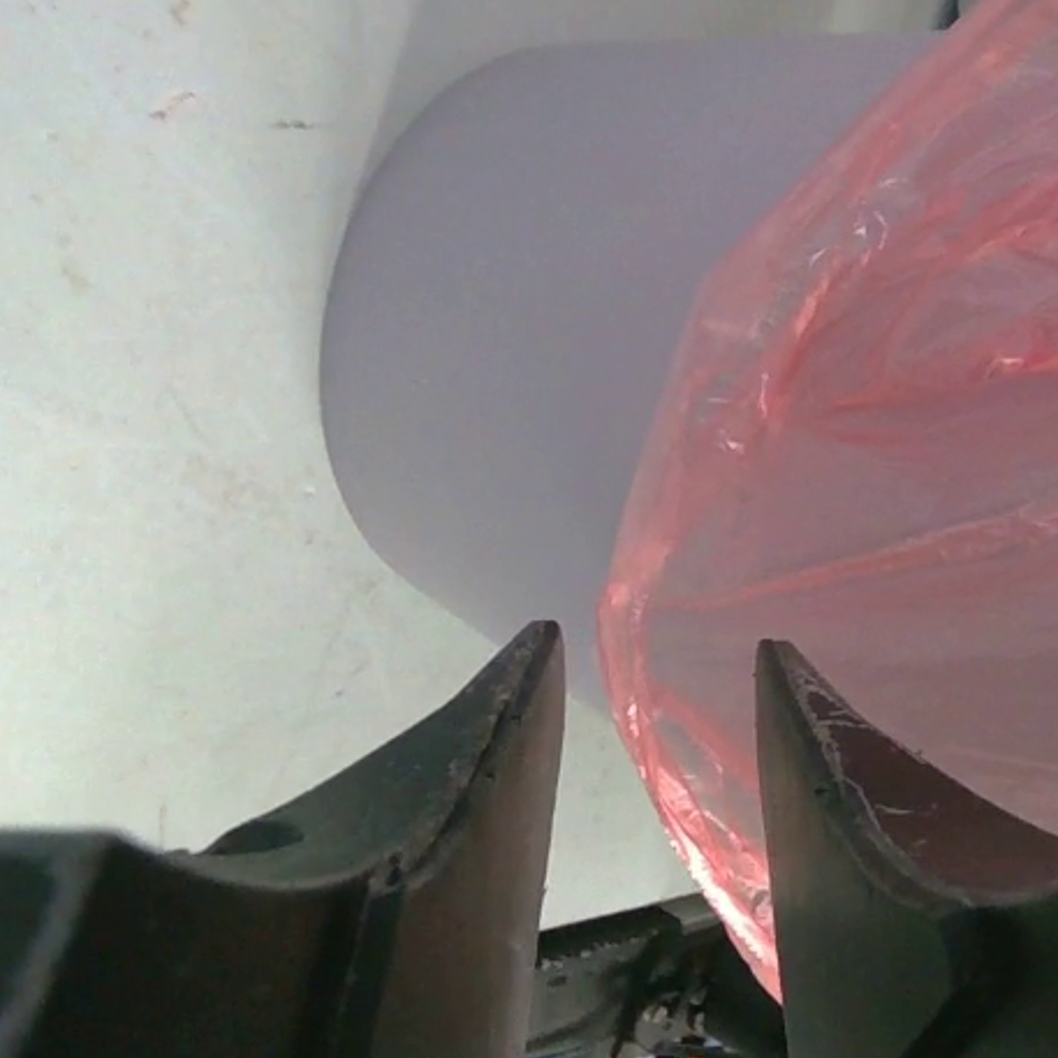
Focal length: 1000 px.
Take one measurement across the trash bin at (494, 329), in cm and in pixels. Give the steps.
Real size ~ 17.0 cm
Edges: (414, 585), (685, 42)
Size in the image = sqrt((685 - 414)**2 + (585 - 42)**2) = 607 px
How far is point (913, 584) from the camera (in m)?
0.16
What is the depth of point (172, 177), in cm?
22.7
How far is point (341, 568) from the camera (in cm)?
30.5
